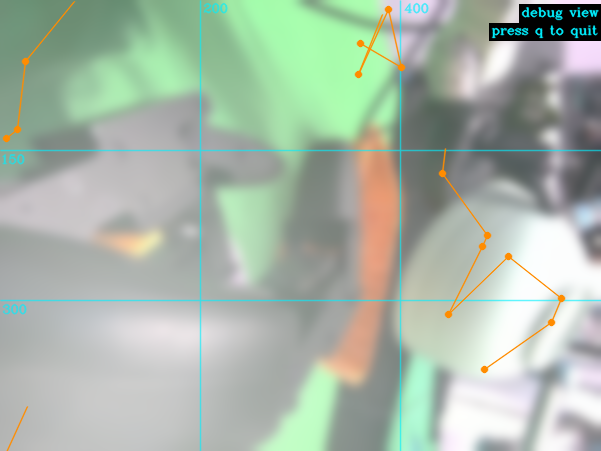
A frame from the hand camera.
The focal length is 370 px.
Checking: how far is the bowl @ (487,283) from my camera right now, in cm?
About 27.4 cm
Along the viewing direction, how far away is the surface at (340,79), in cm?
About 54.2 cm
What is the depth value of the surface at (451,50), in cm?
About 26.8 cm
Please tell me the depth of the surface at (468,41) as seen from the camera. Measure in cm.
About 26.0 cm
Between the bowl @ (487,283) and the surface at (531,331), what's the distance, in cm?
About 5.4 cm
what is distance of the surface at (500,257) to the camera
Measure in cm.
About 27.4 cm
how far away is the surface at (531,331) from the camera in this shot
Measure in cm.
About 28.0 cm
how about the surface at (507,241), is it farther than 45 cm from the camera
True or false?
False
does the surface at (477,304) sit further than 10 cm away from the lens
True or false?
True
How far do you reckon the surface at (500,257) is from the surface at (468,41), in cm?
About 16.0 cm
